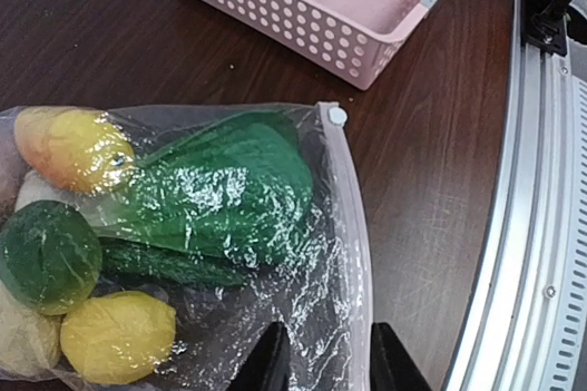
The green vegetable at (x=47, y=247) is how far from the camera (centimetres)?
16.6
Relative to my fingertips, how far to the side is the green vegetable at (x=47, y=247) (centimetres)?
left: 15.9
